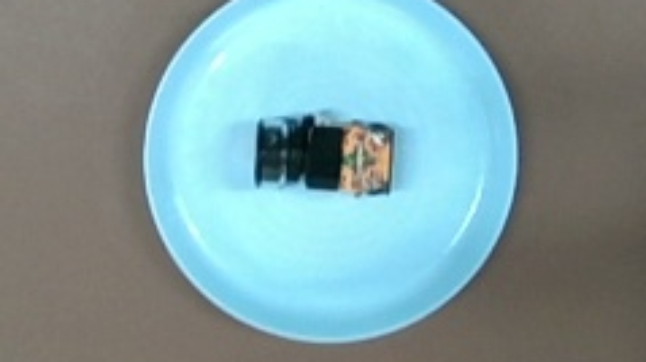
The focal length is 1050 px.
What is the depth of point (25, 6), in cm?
53.2
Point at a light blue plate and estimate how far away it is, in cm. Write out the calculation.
Position in the image: (304, 263)
Edge pixels: (144, 158), (517, 158)
Size in pixels = 517 − 144 = 373 px
Real size ≈ 18.6 cm
Distance from the camera = focal length × real size / size in pixels = 1050 × 18.6 / 373 = 52.4 cm
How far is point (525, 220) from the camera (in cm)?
54.3
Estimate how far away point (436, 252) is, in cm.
53.8
